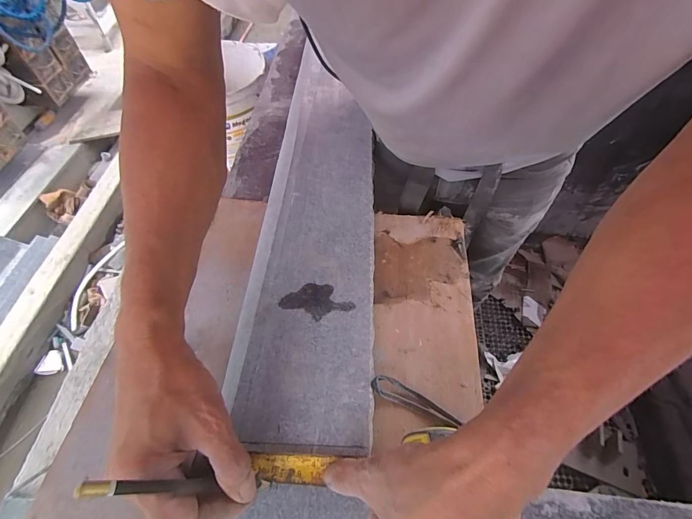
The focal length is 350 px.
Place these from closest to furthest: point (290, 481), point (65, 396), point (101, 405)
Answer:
point (290, 481)
point (101, 405)
point (65, 396)

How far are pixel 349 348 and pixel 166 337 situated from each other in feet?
0.557

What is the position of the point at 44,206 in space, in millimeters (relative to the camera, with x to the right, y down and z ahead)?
(-1792, -317, 2088)

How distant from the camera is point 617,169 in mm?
1473

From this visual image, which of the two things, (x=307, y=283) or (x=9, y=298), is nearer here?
(x=307, y=283)

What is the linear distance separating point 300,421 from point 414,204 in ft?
1.070

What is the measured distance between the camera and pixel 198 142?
30.2cm

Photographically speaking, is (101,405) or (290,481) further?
(101,405)

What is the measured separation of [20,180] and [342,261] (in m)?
2.686

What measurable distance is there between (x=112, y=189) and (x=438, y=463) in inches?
94.03

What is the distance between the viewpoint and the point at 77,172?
2301 mm

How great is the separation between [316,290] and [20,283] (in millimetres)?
2133

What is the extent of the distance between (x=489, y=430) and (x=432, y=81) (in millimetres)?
216

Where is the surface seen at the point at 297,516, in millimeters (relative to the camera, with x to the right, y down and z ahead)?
(-38, 198, 271)

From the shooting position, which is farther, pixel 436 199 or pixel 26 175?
pixel 26 175

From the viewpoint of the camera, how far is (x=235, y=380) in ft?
1.095

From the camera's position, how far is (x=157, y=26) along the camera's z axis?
0.250m

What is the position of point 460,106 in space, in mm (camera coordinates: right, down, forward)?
(81, -108, 249)

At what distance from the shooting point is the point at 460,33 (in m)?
0.201

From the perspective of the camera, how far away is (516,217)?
21.98 inches

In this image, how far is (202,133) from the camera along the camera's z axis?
0.308 m

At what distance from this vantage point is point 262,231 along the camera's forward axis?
18.02 inches

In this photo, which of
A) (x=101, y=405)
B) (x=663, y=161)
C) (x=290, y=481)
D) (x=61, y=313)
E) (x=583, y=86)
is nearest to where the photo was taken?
(x=663, y=161)
